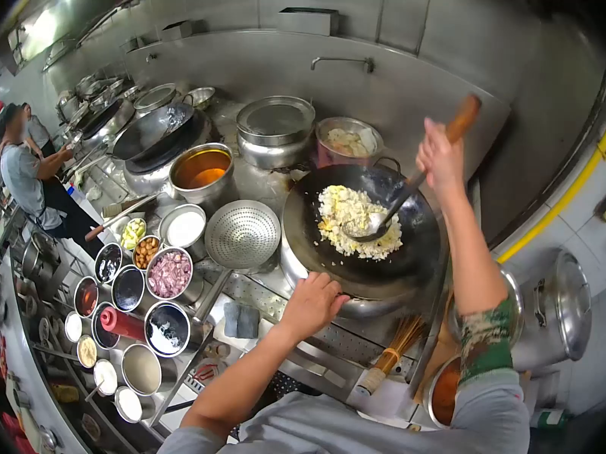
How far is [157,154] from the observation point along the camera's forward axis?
0.823m

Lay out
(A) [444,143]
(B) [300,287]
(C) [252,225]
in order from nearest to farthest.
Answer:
(A) [444,143], (B) [300,287], (C) [252,225]

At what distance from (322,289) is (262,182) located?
2.109 feet

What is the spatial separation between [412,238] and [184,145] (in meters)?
0.950

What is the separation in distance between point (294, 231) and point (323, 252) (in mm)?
110

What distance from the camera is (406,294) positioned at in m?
0.693

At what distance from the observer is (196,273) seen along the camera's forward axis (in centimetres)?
66.7

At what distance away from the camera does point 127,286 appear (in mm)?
568

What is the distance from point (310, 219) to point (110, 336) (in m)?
0.760

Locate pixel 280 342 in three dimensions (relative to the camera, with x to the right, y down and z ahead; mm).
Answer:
(-36, 191, 351)

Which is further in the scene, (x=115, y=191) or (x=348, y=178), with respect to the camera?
(x=115, y=191)

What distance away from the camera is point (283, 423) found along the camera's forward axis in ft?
0.936

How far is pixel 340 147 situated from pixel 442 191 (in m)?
0.740

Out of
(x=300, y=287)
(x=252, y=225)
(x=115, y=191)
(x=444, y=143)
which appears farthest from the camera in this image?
(x=115, y=191)

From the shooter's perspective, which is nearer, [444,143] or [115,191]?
[444,143]

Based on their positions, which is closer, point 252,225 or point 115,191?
point 252,225

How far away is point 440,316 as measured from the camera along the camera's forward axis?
0.604 meters

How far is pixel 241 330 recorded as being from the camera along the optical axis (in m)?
0.516

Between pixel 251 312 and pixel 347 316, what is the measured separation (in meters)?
0.293

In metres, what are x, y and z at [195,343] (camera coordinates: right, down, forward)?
(-0.318, 0.348, 0.578)

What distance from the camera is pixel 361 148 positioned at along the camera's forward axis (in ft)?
3.217

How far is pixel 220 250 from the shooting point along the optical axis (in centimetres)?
71.6

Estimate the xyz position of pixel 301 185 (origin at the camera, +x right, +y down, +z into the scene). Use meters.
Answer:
(-0.005, -0.125, 0.697)
